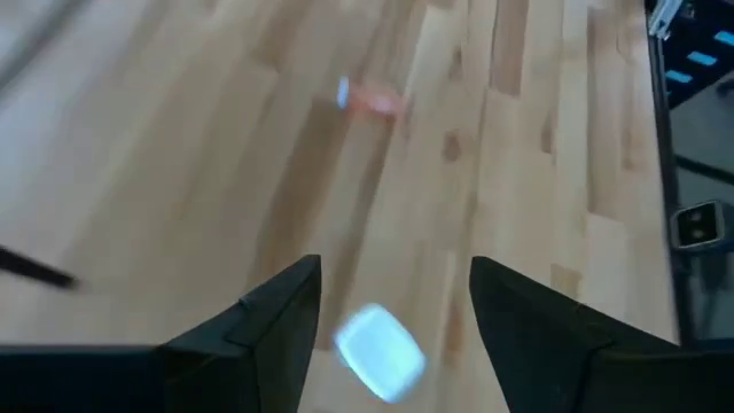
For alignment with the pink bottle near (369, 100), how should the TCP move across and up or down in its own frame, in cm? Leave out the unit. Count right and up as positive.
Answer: [-1.1, 3.0]
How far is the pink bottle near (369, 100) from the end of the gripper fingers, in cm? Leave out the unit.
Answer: 31.5
